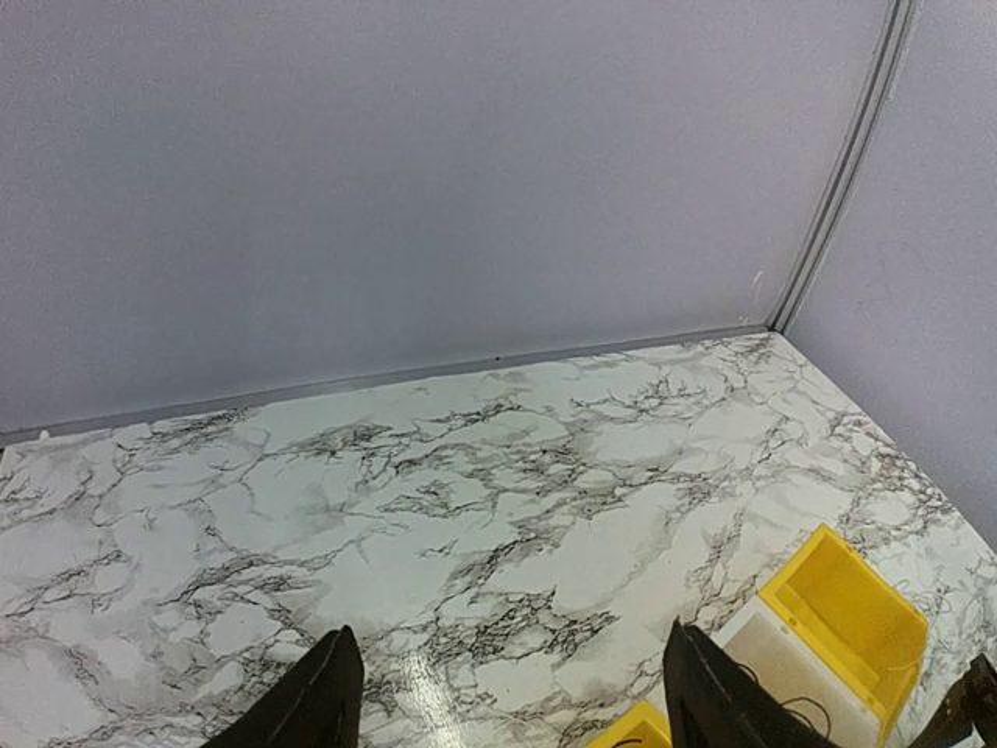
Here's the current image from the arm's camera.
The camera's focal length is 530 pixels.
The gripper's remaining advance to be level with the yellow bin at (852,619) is 18.6 cm.
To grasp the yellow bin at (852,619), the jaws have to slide right.
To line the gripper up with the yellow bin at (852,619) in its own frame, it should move 30.6 cm to the right and 25.7 cm down.
